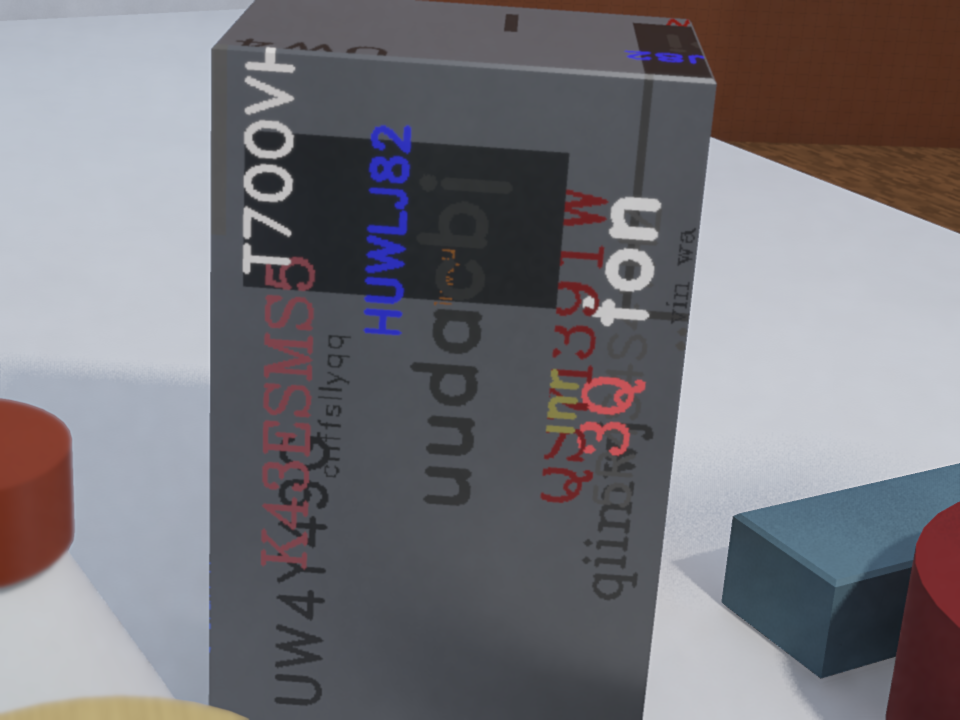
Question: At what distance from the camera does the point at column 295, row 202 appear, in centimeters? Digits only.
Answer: 34.1

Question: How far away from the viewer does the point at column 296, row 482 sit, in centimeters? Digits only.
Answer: 36.5

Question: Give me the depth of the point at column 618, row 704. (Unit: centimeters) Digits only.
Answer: 38.2

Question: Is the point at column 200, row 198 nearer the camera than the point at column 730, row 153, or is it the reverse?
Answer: point at column 200, row 198

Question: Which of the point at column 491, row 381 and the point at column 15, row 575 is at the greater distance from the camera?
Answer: point at column 491, row 381

